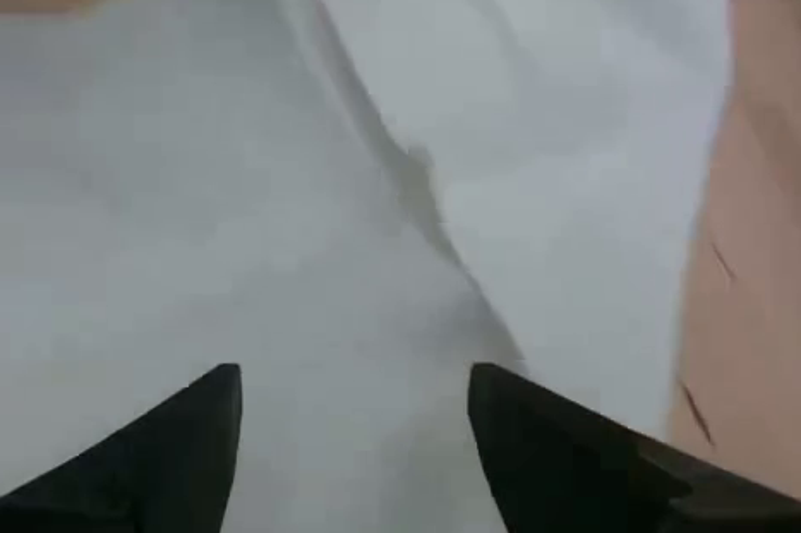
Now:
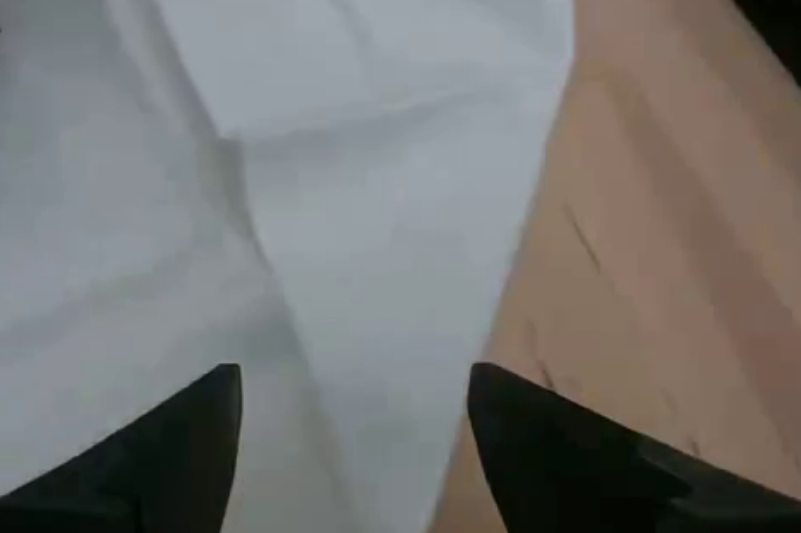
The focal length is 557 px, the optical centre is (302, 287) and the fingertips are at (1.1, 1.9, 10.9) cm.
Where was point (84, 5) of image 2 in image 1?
[258, 13]
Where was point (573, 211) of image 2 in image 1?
[714, 235]
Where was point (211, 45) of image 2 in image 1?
[383, 54]
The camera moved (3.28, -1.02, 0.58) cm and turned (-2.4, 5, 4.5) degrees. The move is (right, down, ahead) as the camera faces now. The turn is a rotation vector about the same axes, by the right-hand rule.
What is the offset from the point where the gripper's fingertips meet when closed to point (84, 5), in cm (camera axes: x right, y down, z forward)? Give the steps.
Match in image 1: (258, 13)
Lens distortion: small
With the camera's turn undone = (258, 13) rotated by (2.4, -5, -4.5) degrees = (184, -14)
Shift in x = 184 - 84 = 100 px
Pixels from centre = 184 - 302 = -118 px
Depth = (focal length * move right - pixels from centre * move ahead) / shift = (557 * 3.28 - (-118) * 0.58) / 100 = (1826.96 - (-68.44)) / 100 = 1895.4 / 100 = 19.0 cm
Right of the camera = (x - centre x) * depth / focal length = (84 - 302) * 19.0 / 557 = -7.4 cm
Down from the camera = (y - centre y) * depth / focal length = (5 - 287) * 19.0 / 557 = -9.6 cm
From the fingertips = (right, down, depth) - fingertips = (-7.4, -9.6, 19.0) - (1.1, 1.9, 10.9) = (-8.5, -11.5, 8.1) cm
Between the fingers? no
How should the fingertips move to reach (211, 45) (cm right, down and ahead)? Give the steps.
Match in image 1: (383, 54)
Lens distortion: small
With the camera's turn undone = (383, 54) rotated by (2.4, -5, -4.5) degrees = (315, 24)
Shift in x = 315 - 211 = 104 px
Pixels from centre = 315 - 302 = 13 px
Depth = (focal length * move right - pixels from centre * move ahead) / shift = (557 * 3.28 - 13 * 0.58) / 104 = (1826.96 - 7.54) / 104 = 1819.42 / 104 = 17.5 cm
Right of the camera = (x - centre x) * depth / focal length = (211 - 302) * 17.5 / 557 = -2.9 cm
Down from the camera = (y - centre y) * depth / focal length = (45 - 287) * 17.5 / 557 = -7.6 cm
From the fingertips = (right, down, depth) - fingertips = (-2.9, -7.6, 17.5) - (1.1, 1.9, 10.9) = (-4.0, -9.5, 6.6) cm
Between the fingers? no
